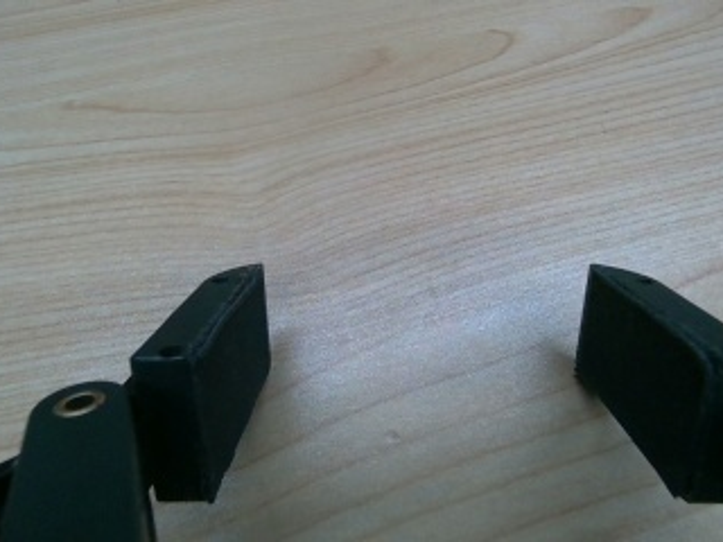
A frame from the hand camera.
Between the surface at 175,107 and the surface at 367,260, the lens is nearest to the surface at 367,260.
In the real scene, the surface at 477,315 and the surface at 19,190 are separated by 123 mm, point to point.
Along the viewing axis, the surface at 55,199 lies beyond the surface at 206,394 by 65 mm.
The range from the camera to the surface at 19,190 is 131 mm.
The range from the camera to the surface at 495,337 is 108 mm.
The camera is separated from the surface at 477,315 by 110 mm.
